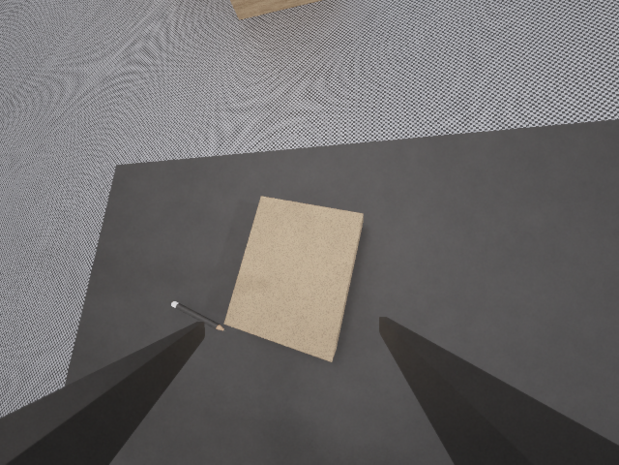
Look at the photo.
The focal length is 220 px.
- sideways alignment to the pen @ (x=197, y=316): 13.8 cm to the left.
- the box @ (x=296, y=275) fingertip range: 10.8 cm.
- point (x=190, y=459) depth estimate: 27.2 cm.
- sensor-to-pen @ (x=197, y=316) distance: 30.0 cm.
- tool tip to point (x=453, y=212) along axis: 12.7 cm.
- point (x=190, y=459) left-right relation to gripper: Left.
